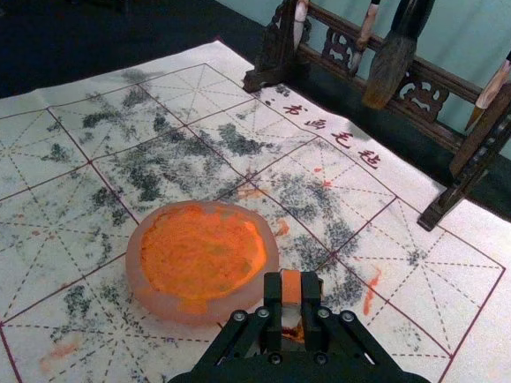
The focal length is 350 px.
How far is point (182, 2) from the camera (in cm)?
60.6
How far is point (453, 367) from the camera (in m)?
0.218
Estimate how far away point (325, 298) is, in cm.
24.4
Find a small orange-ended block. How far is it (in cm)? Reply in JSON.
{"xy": [292, 289], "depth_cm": 15.1}
